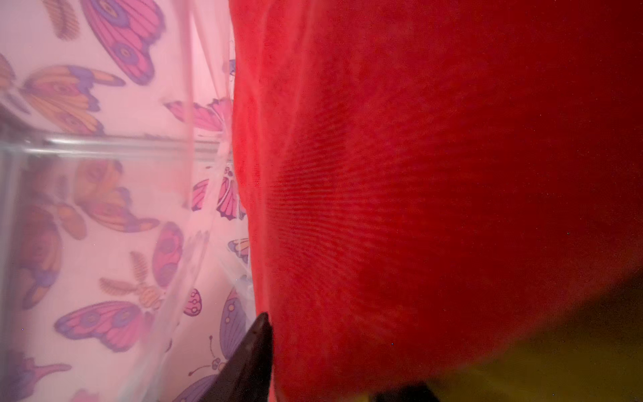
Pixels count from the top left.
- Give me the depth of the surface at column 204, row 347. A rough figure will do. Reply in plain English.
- Relative to the camera, the surface at column 204, row 347 sits at a depth of 42 centimeters.
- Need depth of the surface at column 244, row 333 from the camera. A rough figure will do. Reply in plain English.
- The surface at column 244, row 333 lies at roughly 45 centimeters from the camera.
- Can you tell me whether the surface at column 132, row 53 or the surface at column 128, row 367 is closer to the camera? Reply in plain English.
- When the surface at column 132, row 53 and the surface at column 128, row 367 are compared by distance to the camera, the closer is the surface at column 132, row 53.
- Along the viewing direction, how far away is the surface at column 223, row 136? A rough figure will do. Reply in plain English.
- The z-distance from the camera to the surface at column 223, row 136 is 47 centimeters.
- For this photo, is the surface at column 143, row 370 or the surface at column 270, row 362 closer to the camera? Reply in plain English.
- Comparing the surface at column 143, row 370 with the surface at column 270, row 362, the nearer to the camera is the surface at column 270, row 362.
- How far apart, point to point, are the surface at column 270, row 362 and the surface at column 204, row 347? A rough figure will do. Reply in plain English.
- The distance from the surface at column 270, row 362 to the surface at column 204, row 347 is 43 centimeters.
